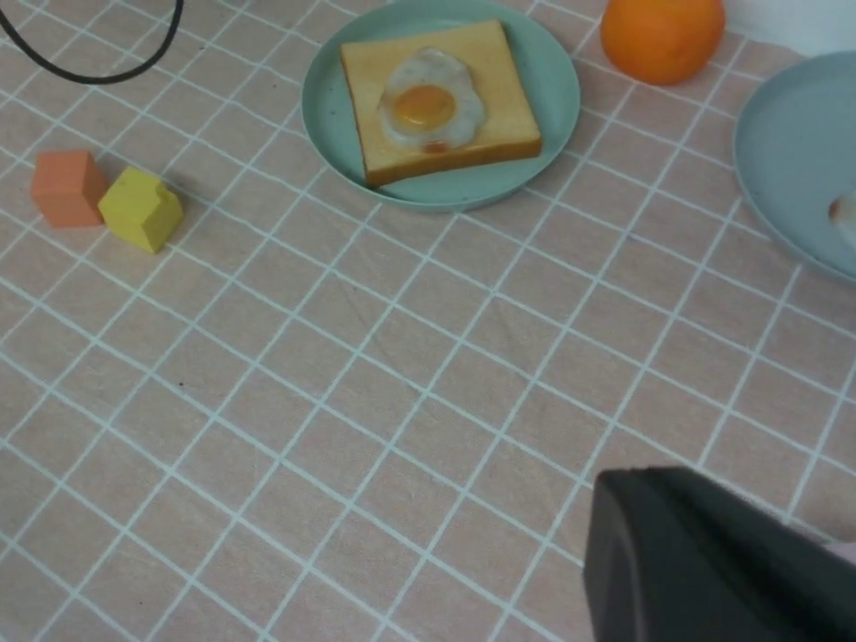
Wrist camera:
**Question:** Should the camera swing left or right to carry the orange block at (x=69, y=181) away from the centre of the view?
**Answer:** right

**Question:** Sorting the image centre and the orange block at (x=69, y=181) by x descending, which comes first, the centre or the object?
**Answer:** the centre

